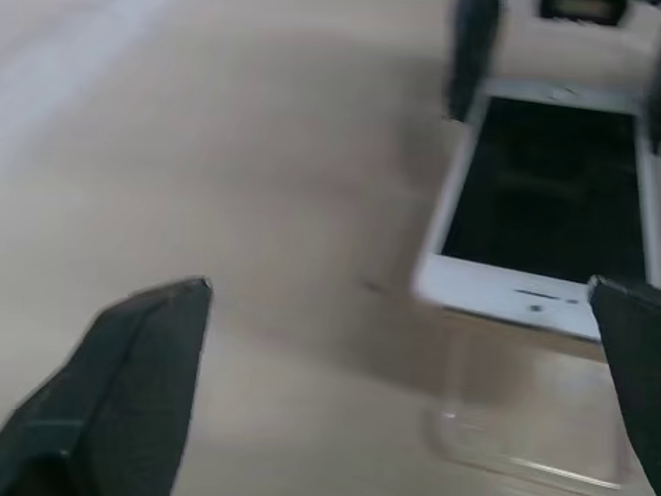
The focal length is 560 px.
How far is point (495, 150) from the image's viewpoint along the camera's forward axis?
19.5 centimetres

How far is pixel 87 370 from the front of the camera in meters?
0.07

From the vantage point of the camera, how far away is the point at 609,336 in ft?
0.31

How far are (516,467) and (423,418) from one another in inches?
1.19

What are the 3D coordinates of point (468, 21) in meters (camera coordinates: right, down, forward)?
(0.051, -0.084, 0.207)

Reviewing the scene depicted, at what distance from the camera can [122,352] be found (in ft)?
0.23

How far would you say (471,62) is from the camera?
8.30 inches

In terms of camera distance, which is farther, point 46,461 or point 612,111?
point 612,111

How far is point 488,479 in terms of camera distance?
15.3cm

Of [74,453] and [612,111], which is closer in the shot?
[74,453]

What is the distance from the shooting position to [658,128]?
18.9 centimetres

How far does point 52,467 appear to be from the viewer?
0.187ft

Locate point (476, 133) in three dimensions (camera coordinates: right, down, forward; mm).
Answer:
(54, -42, 203)

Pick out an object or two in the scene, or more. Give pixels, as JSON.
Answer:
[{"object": "case", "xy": [534, 436]}]

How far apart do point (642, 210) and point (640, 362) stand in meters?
0.10

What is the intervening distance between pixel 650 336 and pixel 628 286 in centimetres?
1.2

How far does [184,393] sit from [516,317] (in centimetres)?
10.0
